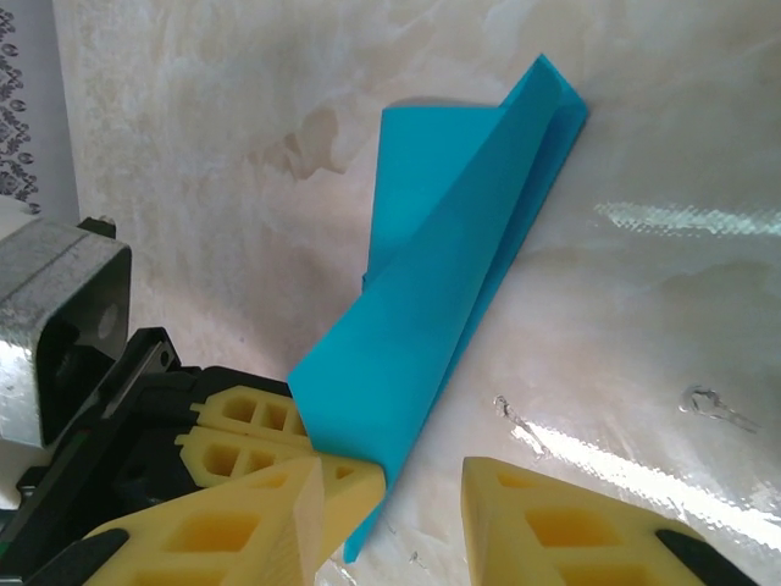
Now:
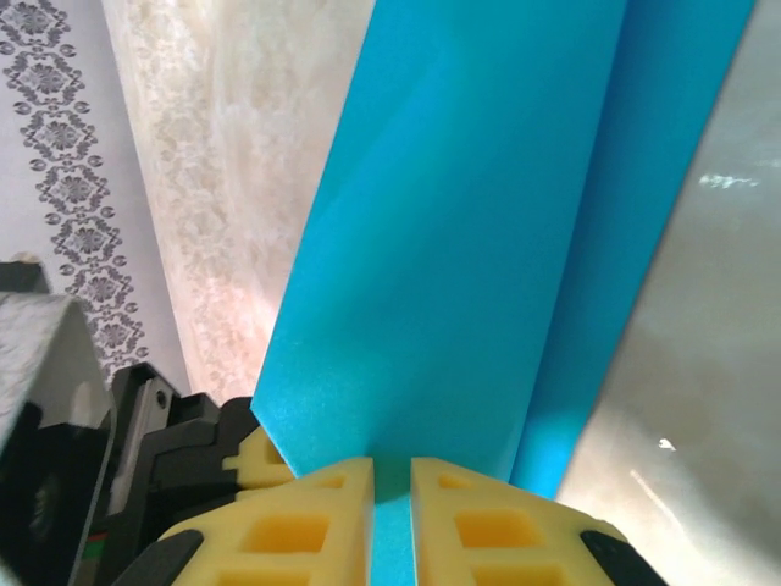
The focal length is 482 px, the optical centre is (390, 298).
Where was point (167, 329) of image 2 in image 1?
hidden
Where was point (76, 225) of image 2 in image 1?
out of view
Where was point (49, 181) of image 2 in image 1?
out of view
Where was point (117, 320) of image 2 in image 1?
hidden
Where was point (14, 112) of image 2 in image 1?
out of view
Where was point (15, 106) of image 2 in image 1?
out of view
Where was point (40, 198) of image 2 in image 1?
out of view
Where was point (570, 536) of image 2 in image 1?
on the gripper
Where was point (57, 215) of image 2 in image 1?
out of view
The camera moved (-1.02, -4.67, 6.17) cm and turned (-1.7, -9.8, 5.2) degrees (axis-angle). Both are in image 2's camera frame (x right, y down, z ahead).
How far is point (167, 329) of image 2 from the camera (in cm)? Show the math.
Match in image 1: hidden, so can't triangulate
Depth ≈ 60.6 cm
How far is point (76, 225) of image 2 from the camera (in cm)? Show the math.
Match in image 1: out of view, so can't triangulate
Depth ≈ 54.4 cm
